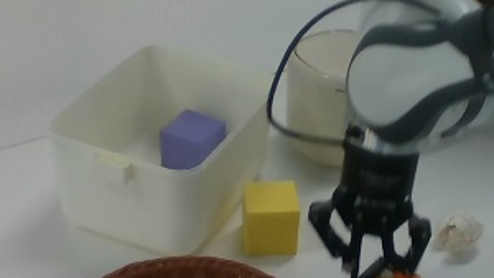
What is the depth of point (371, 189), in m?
0.973
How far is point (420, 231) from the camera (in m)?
1.017
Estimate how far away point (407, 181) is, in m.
0.980
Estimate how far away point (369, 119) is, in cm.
81.7
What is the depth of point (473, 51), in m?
0.749
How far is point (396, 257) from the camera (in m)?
1.028
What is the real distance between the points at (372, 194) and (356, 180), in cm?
2.2
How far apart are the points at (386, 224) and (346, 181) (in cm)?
6.1
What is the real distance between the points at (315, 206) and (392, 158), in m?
0.108
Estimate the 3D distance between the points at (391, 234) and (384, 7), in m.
0.245
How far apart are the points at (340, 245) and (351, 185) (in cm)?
8.7
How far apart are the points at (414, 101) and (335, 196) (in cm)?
24.8
